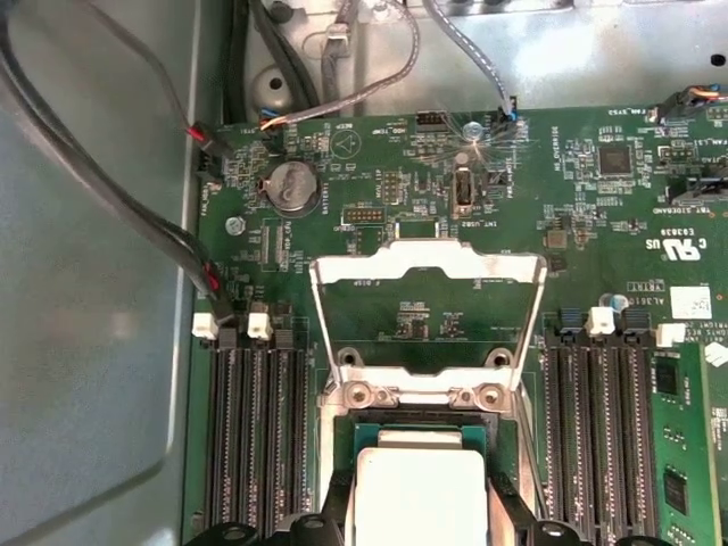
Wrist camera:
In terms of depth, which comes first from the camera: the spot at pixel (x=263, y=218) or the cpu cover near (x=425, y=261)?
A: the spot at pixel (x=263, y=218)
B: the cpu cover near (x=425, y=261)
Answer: B
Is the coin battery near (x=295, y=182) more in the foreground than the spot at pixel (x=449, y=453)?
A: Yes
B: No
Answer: B
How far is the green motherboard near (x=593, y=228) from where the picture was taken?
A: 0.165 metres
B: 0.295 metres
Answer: A
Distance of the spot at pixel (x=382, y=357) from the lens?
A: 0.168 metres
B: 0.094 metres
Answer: A
